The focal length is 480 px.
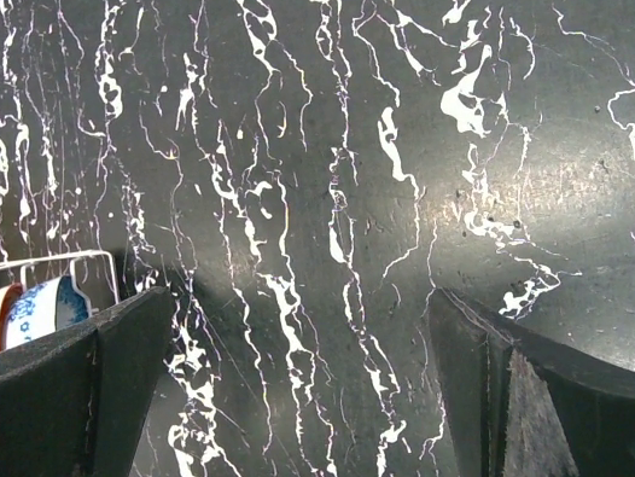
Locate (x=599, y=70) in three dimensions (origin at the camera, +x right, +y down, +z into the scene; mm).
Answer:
(168, -100, 278)

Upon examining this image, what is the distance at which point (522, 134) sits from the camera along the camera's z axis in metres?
0.30

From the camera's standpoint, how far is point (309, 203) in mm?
358

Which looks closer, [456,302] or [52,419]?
[52,419]

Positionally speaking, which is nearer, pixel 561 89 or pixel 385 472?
pixel 561 89

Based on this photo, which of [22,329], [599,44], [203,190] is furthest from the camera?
[203,190]

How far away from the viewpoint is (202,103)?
398 millimetres

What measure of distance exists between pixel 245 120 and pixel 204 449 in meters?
0.28

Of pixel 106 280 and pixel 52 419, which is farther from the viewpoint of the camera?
pixel 106 280

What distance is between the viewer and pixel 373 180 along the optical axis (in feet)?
1.11

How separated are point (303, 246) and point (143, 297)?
235mm

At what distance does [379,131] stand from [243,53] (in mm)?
134

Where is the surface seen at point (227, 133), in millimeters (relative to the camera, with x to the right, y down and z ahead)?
(-73, -85, 388)

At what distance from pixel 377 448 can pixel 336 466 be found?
0.124 ft

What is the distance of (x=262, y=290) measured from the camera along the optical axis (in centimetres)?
37.7

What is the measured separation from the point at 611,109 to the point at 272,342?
28.0 centimetres

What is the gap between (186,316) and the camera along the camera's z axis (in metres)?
0.41

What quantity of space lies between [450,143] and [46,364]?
0.28 m

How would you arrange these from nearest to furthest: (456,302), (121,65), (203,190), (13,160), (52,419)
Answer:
(52,419), (456,302), (203,190), (121,65), (13,160)

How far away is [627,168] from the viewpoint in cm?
27.3

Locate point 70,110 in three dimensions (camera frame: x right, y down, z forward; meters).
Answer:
(-0.240, -0.124, 0.462)

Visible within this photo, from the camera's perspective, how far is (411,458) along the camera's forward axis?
1.080 feet

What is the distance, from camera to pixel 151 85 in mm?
420
